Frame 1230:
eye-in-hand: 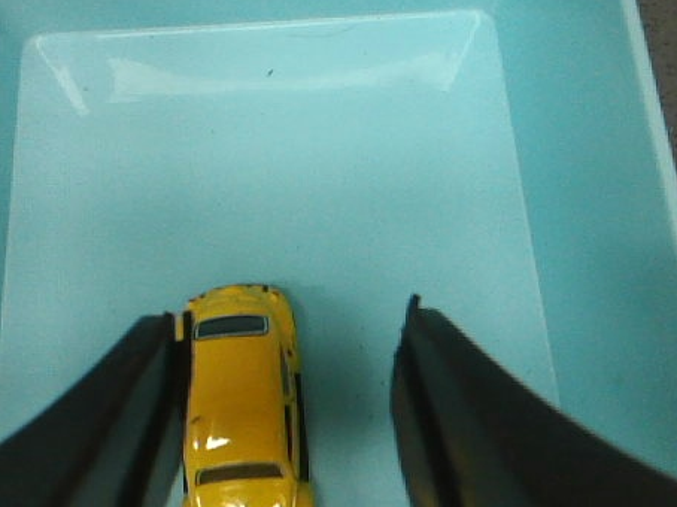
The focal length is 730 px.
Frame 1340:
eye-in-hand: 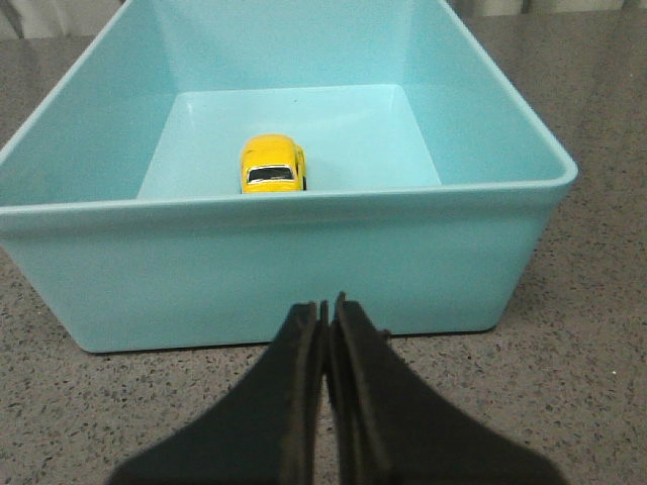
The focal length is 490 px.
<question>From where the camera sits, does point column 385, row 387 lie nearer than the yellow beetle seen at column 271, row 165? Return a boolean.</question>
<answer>True</answer>
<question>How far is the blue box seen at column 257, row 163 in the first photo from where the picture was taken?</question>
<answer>31.2 centimetres</answer>
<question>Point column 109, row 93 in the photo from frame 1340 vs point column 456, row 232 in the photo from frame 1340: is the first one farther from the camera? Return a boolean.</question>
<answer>True</answer>
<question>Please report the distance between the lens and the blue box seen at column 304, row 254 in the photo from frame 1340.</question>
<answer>20.8 centimetres</answer>
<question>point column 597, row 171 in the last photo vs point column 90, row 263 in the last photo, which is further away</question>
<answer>Point column 597, row 171 in the last photo</answer>
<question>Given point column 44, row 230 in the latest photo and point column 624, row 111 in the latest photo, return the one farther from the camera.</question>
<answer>Point column 624, row 111 in the latest photo</answer>
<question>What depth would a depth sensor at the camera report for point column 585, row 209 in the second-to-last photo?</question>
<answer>26.2 centimetres</answer>
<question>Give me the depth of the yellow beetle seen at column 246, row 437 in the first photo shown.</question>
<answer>24.9 centimetres</answer>
